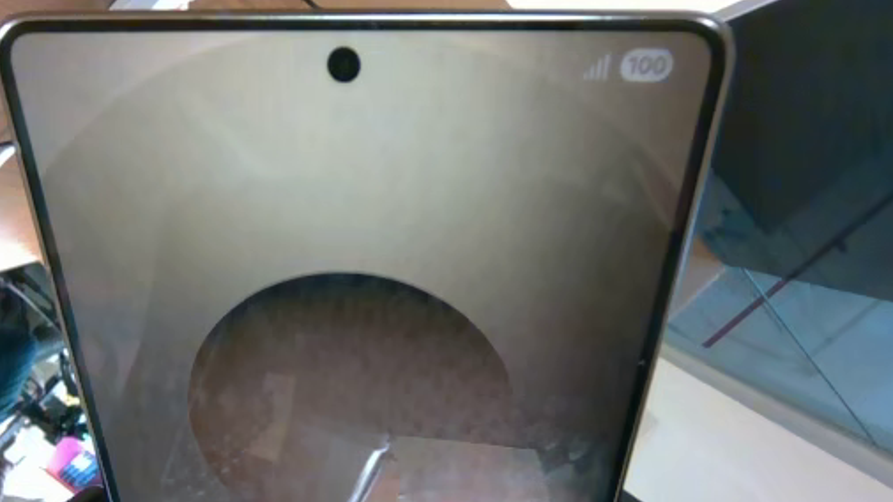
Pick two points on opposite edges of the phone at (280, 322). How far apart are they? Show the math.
Actual size ≈ 7.8 cm
Opposite edges: (64, 322), (662, 322)
Size in the image = 662 − 64 = 598 px
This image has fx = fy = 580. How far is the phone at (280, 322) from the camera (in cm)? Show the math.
Depth = focal length × actual size ÷ size in the image = 580 × 7.8 ÷ 598 = 7.6 cm
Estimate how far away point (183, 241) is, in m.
0.072
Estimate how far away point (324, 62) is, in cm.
6.3
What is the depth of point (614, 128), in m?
0.063
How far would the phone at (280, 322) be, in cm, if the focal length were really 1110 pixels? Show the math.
Depth = focal length × actual size ÷ size in the image = 1110 × 7.8 ÷ 598 = 14.5 cm
